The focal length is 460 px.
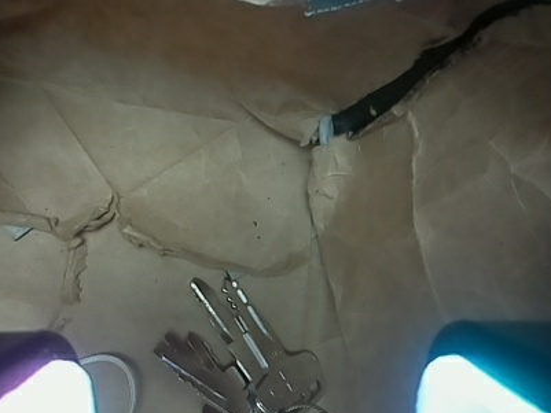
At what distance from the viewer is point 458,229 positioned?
0.396 ft

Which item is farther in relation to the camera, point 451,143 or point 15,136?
point 15,136

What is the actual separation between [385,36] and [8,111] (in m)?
0.130

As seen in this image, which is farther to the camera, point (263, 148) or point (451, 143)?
point (263, 148)

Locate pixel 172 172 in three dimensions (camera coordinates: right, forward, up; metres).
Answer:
(-0.039, 0.172, 0.013)

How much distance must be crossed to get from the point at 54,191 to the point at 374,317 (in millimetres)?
122

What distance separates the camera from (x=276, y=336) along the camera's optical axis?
0.170 meters

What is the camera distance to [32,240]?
0.152 metres

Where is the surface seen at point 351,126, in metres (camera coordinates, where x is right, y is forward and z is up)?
(0.027, 0.164, 0.028)

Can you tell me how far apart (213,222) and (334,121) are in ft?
0.192

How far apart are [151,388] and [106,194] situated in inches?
2.79

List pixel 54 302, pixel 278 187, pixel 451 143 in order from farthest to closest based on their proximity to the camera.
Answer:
1. pixel 278 187
2. pixel 54 302
3. pixel 451 143

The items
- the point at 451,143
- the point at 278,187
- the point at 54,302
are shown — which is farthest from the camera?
the point at 278,187

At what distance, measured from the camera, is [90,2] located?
0.143 meters

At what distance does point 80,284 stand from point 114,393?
0.039 m

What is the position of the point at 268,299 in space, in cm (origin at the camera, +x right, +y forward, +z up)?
(-0.2, 17.3, -3.5)

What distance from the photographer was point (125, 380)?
0.150 metres

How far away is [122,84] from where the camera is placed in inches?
6.62

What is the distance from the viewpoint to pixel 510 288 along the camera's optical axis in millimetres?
108

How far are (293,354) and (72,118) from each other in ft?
0.396

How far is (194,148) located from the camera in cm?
17.6

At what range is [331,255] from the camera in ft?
0.583
